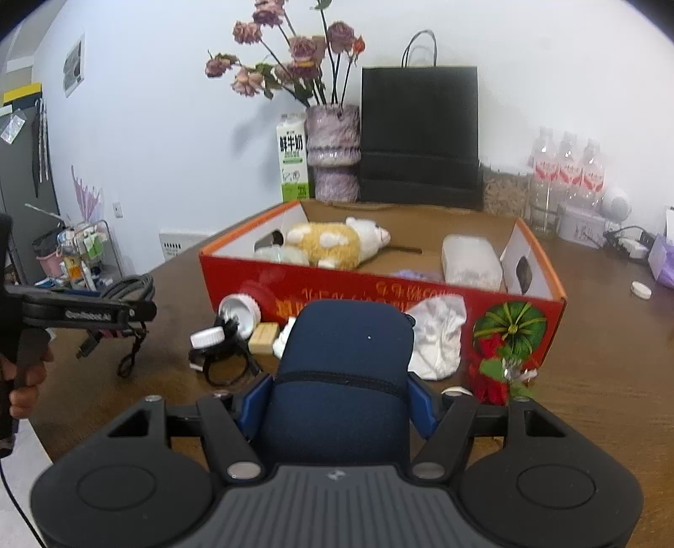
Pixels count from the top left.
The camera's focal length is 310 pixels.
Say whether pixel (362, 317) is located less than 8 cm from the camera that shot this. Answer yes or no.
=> no
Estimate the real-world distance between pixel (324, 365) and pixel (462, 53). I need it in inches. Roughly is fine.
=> 30 in
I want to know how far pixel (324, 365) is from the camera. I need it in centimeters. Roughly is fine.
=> 13 cm
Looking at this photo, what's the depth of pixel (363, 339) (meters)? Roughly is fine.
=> 0.14 m
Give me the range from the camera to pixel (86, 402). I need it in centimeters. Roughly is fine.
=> 21 cm
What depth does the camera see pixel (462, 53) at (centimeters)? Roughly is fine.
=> 50 cm
